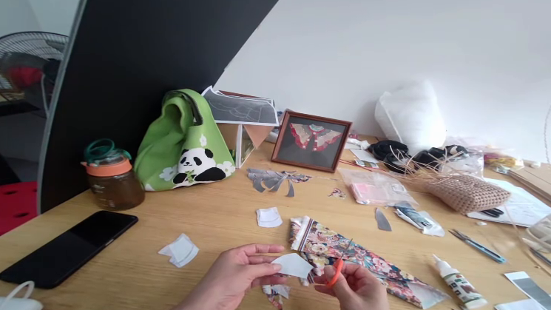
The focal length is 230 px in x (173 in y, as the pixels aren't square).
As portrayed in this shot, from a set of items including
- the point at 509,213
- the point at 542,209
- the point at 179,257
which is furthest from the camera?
the point at 542,209

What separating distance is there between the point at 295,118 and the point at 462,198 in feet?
1.90

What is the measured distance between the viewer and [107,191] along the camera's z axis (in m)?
0.46

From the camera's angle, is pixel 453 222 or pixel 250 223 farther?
pixel 453 222

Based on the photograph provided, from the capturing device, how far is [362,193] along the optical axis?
0.62 meters

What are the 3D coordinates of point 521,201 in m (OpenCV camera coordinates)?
(0.814, 0.200, 0.674)

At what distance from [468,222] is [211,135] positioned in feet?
2.38

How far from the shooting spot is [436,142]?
1038mm

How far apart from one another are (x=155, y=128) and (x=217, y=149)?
15.2 cm

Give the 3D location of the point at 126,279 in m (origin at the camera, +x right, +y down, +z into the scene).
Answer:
(-0.223, 0.246, 0.339)

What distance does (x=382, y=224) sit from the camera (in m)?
0.51

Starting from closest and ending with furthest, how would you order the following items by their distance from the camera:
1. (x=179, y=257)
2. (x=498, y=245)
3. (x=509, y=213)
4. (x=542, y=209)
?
(x=179, y=257), (x=498, y=245), (x=509, y=213), (x=542, y=209)

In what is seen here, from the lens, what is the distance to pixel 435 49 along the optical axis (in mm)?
1268

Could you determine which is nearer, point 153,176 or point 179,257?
point 179,257

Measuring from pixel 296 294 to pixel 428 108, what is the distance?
1123mm

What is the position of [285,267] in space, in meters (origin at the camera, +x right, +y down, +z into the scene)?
(0.013, 0.209, 0.300)

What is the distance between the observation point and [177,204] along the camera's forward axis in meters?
0.52

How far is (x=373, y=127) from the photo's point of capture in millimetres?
1223

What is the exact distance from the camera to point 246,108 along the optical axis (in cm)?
68.2

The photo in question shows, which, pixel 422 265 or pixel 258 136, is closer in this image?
pixel 422 265

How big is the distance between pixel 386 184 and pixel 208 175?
1.720ft

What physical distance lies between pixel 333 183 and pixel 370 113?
747 millimetres

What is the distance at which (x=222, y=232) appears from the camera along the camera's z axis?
1.449 ft
